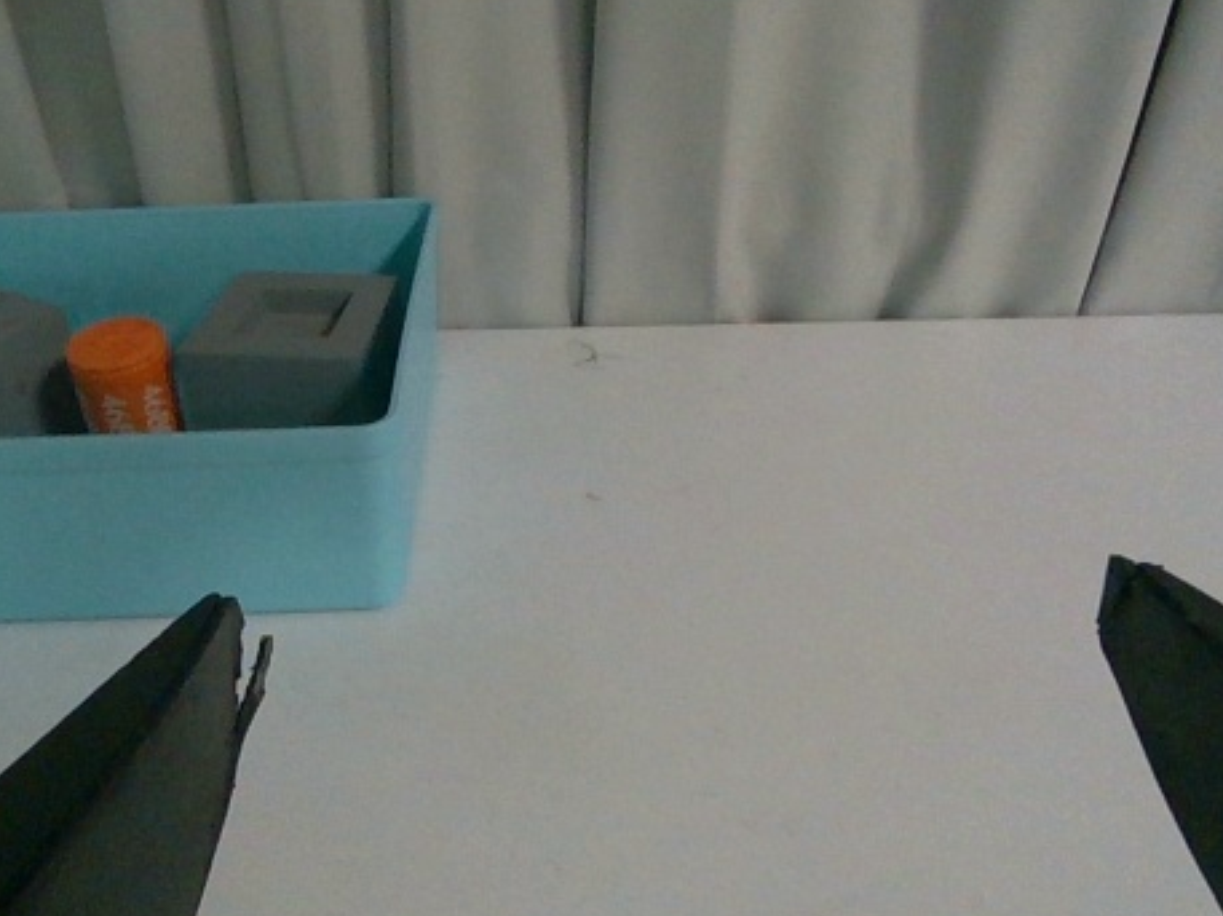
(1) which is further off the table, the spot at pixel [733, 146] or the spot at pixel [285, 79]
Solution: the spot at pixel [285, 79]
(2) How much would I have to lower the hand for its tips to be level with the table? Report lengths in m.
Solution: 0.270 m
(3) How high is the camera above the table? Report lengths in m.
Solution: 0.341 m
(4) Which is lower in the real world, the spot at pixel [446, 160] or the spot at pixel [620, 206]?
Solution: the spot at pixel [620, 206]
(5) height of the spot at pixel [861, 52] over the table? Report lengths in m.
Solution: 0.178 m
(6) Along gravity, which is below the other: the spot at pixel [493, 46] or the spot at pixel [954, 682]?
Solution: the spot at pixel [954, 682]
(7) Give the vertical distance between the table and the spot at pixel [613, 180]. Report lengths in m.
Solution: 0.108 m
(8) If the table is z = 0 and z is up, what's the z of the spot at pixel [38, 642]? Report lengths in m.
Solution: 0.000 m
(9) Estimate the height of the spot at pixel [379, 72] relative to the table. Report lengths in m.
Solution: 0.175 m
